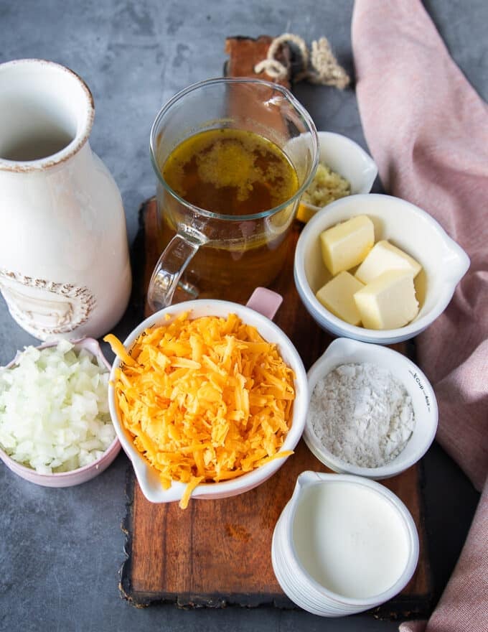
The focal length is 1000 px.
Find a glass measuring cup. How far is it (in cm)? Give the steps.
Location: (208, 230)
Opposite edges: (202, 295), (253, 80)
Span in the image = sqrt((253 - 202)^2 + (295 - 80)^2) = 221 px
Real span ≈ 13.6 cm
Distance from the camera = focal length * real span / span in the image = 1000 * 13.6 / 221 = 61.5 cm
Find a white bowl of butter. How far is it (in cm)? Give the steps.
Location: (390, 289)
Opposite edges: (294, 265), (465, 272)
Span in the image = sqrt((465 - 294)^2 + (272 - 265)^2) = 171 px
Real span ≈ 10.7 cm
Distance from the camera = focal length * real span / span in the image = 1000 * 10.7 / 171 = 62.6 cm
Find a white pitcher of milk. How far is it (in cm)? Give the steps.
Location: (343, 545)
Opposite edges: (271, 551), (418, 538)
Span in the image = sqrt((418 - 271)^2 + (551 - 538)^2) = 148 px
Real span ≈ 8.2 cm
Distance from the camera = focal length * real span / span in the image = 1000 * 8.2 / 148 = 55.4 cm
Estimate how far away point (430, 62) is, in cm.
72.8
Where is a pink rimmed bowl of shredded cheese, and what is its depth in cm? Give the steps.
Location: (213, 388)
Opposite edges: (172, 500), (260, 289)
Span in the image = sqrt((260 - 172)^2 + (500 - 289)^2) = 229 px
Real span ≈ 12.6 cm
Distance from the camera = focal length * real span / span in the image = 1000 * 12.6 / 229 = 55.0 cm
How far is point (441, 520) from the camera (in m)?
0.651
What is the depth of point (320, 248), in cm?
64.2
